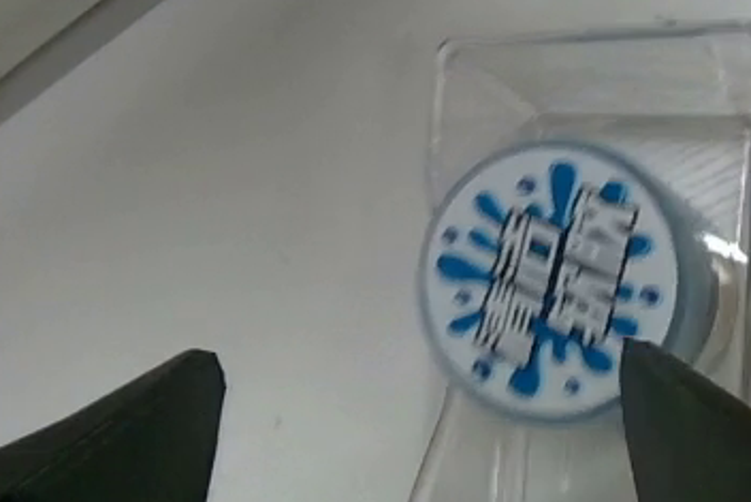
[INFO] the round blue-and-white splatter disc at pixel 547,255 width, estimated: 58 millimeters.
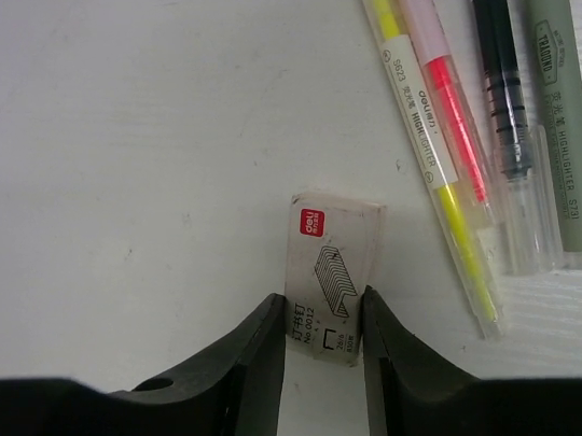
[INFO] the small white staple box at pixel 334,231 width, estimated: 27 millimeters.
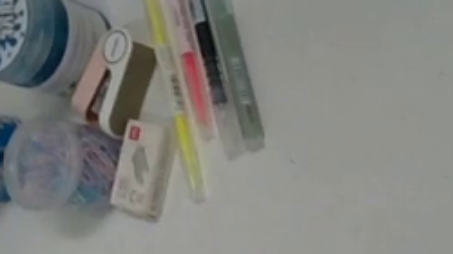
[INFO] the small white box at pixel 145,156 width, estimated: 34 millimeters.
